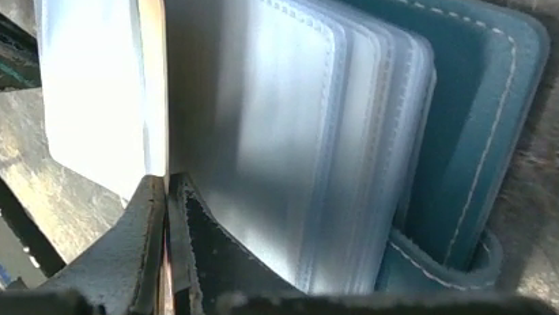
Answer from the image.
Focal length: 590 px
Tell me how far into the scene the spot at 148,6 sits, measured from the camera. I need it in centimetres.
approximately 14.8 centimetres
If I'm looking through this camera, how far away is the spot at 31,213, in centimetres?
approximately 29.6 centimetres
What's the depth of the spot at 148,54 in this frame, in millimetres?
approximately 155 millimetres
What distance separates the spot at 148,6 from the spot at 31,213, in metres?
approximately 0.190 metres
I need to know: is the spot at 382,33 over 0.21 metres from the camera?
no
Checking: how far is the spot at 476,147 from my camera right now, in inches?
approximately 4.5 inches
